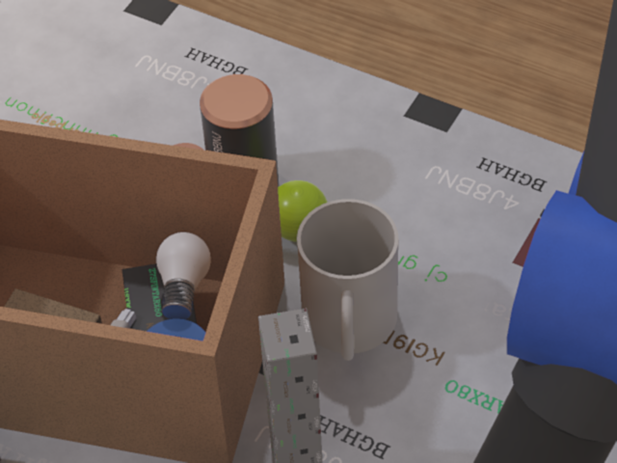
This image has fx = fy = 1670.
Q: Distance of point (433, 299) from the lens?
a) 3.27 meters b) 1.51 meters
A: b)
Q: How far is point (34, 424) from where the picture was taken?
a) 2.66 meters b) 1.42 meters
A: b)
Q: Judge whether the mug at (349, 251) lies more than 0.6 meters away from the camera.
a) Yes b) No
A: a)
